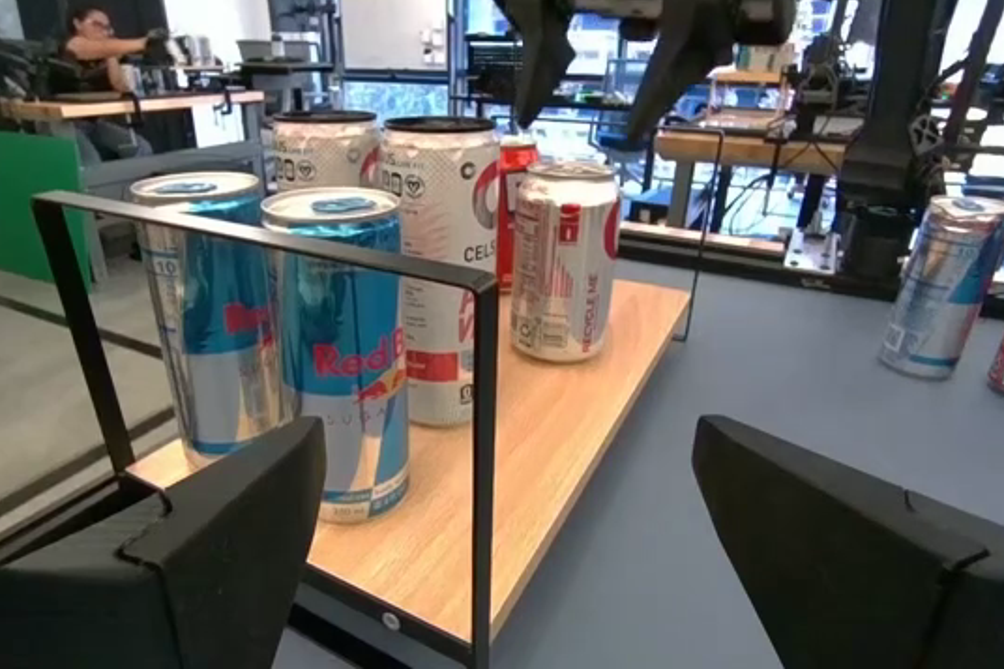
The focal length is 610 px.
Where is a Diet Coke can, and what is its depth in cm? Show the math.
Position in the image: (566, 222)
Endpoints: (558, 361), (571, 163)
Size in the image = sqrt((571 - 558)^2 + (361 - 163)^2) = 198 px
Physical size: about 12.6 cm
Depth = focal length * physical size / size in the image = 610 * 12.6 / 198 = 38.8 cm
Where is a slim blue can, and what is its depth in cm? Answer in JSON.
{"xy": [341, 313], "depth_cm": 22.1}
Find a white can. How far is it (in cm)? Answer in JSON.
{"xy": [437, 147], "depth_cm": 26.6}
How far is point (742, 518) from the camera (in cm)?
9.2
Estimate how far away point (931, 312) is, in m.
0.47
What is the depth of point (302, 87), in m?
4.64
